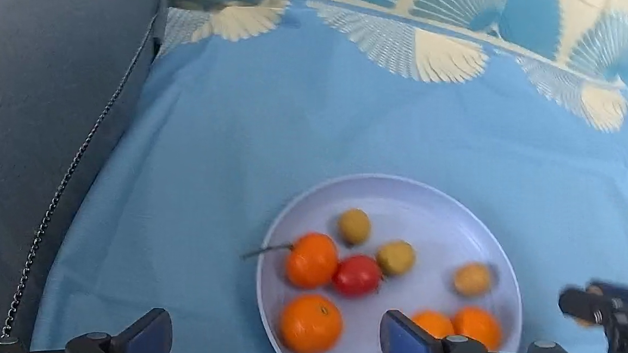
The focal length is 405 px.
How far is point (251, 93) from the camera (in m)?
0.395
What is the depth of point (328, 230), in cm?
30.1
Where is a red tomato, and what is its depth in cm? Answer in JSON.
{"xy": [357, 274], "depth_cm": 26.2}
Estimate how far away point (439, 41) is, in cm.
49.2
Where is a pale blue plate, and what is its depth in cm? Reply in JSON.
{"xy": [434, 235], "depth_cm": 30.6}
